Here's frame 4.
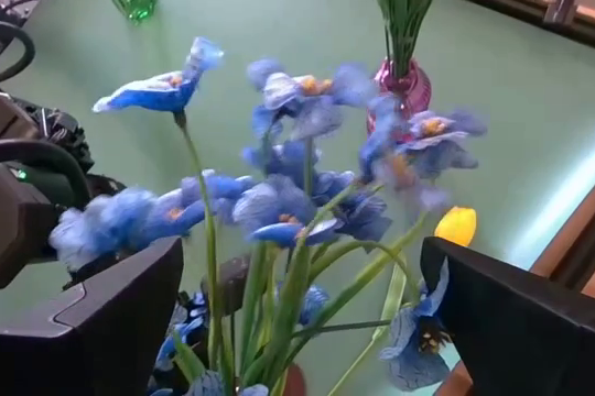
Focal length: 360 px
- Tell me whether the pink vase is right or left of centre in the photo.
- right
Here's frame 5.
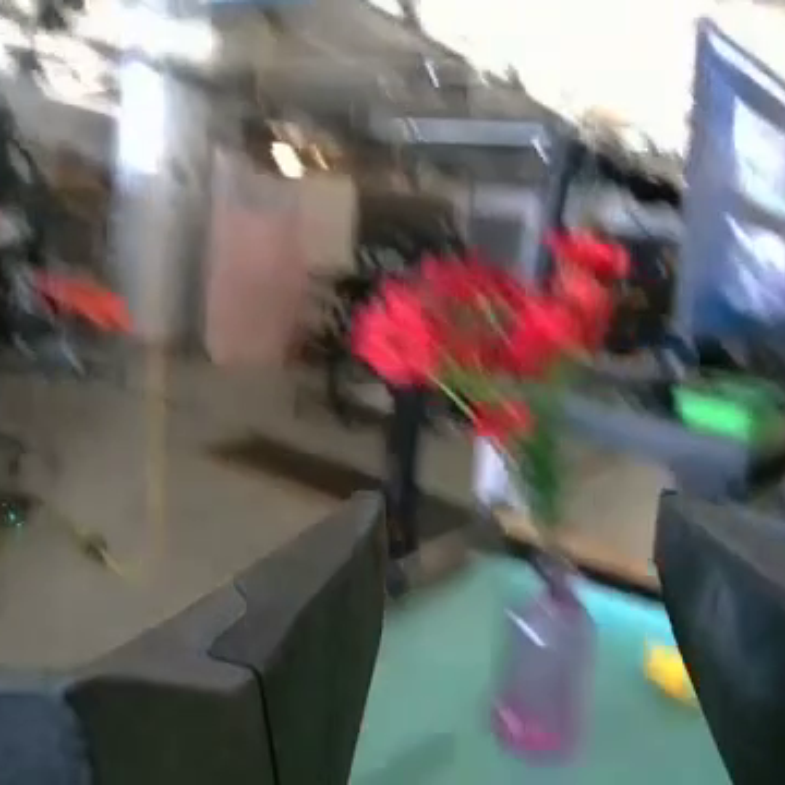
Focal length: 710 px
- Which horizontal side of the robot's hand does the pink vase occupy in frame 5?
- right
